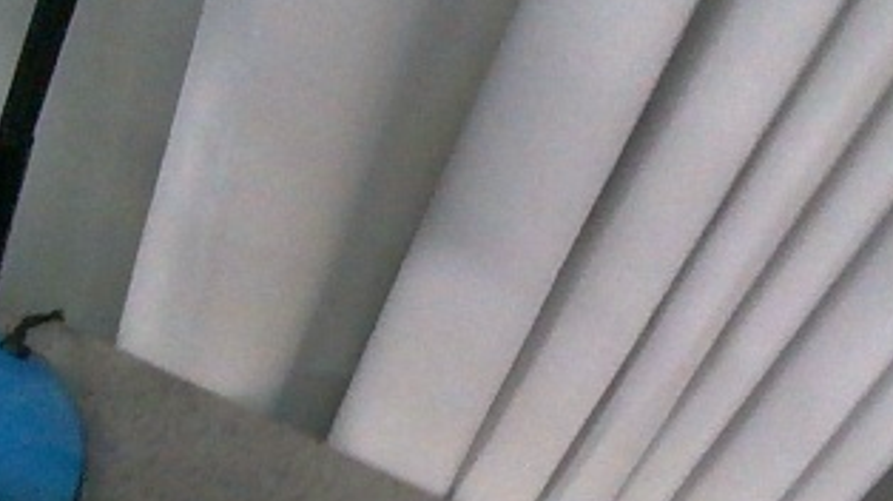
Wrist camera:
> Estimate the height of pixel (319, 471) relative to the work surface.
Its height is 0.0 cm.
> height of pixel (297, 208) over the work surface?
It's 11.0 cm up.
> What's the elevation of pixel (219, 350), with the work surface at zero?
It's 2.3 cm up.
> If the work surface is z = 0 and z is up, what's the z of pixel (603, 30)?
It's 23.8 cm up.
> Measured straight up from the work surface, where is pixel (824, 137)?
Its height is 24.0 cm.
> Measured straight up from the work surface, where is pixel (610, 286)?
Its height is 14.8 cm.
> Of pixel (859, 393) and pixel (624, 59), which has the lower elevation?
It's pixel (859, 393).
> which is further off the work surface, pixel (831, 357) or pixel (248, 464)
Pixel (831, 357) is higher.
